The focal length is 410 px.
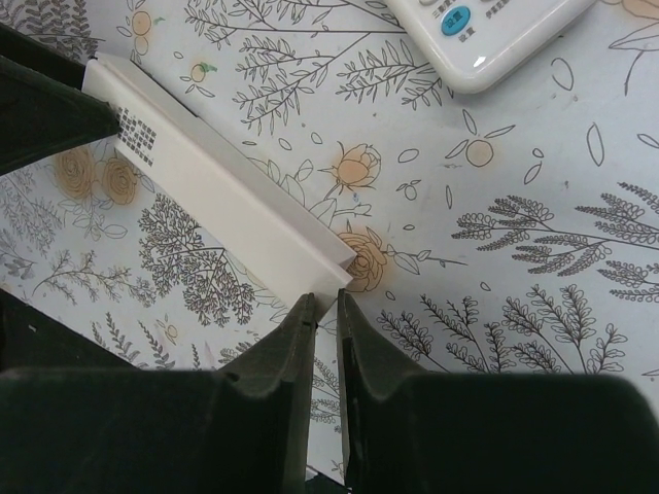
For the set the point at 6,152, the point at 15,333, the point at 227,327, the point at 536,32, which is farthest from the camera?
the point at 15,333

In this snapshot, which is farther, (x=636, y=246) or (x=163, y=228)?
(x=163, y=228)

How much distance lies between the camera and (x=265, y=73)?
172mm

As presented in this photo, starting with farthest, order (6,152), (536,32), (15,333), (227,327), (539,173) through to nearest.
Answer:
(15,333)
(227,327)
(6,152)
(539,173)
(536,32)

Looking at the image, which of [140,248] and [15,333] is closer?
[140,248]

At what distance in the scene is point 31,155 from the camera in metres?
0.162

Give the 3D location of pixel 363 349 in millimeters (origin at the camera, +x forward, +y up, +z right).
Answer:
(89, -22, 8)

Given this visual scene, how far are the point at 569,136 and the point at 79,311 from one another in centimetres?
29.3

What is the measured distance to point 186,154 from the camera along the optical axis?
0.167 meters

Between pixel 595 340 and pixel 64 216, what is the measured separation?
11.45 inches

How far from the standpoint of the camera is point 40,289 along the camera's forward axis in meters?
0.285

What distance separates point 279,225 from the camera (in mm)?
155

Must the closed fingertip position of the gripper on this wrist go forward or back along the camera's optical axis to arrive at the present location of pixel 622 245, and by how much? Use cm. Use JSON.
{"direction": "back", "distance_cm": 2.1}

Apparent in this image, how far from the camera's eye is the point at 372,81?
0.501 feet

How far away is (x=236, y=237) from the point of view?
0.544ft

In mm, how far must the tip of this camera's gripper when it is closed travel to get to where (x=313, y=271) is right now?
13

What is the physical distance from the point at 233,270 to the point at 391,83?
11.4cm

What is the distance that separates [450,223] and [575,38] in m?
0.069

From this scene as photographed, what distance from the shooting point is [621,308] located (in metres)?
0.132

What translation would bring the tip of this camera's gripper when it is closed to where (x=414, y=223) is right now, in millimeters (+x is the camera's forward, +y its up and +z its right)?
(8, 30, 34)

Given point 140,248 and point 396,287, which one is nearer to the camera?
point 396,287

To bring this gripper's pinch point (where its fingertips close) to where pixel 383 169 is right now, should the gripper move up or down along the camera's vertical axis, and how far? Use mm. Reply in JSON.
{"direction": "up", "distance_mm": 51}

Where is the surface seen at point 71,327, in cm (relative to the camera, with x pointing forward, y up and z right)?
(27.8, -5.3, -17.9)

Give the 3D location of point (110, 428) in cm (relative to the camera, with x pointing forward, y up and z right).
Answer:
(3.2, -1.4, -1.7)

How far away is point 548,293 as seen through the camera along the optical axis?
141 millimetres

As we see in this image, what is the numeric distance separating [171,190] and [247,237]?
1.70 inches

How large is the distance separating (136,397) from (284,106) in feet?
0.511
